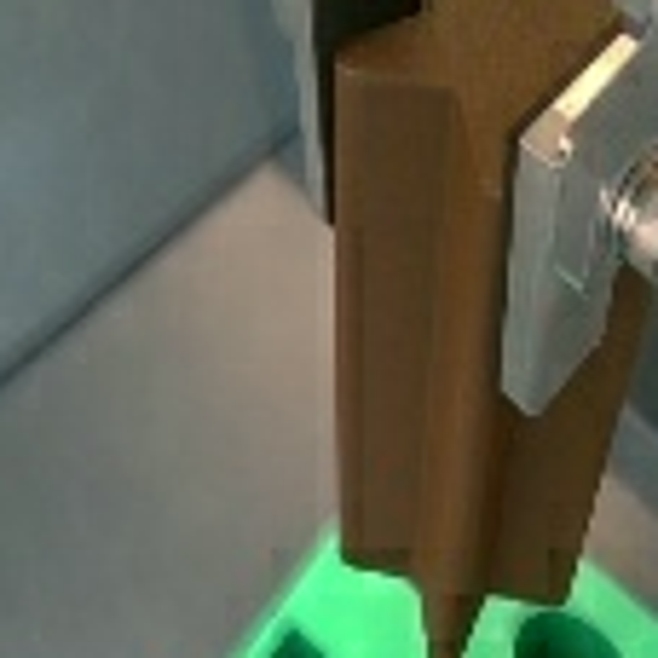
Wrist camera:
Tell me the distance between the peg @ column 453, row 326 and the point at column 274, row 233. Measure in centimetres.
Approx. 43.2 cm

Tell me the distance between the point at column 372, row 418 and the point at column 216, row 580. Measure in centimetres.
Approx. 30.6 cm

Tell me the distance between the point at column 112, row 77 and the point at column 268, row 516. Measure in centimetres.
Approx. 22.1 cm

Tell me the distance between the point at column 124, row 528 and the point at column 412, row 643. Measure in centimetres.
Approx. 17.3 cm

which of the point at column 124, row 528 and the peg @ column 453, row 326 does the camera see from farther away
The point at column 124, row 528

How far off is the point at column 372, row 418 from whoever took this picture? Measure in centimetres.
Approx. 16.6 cm

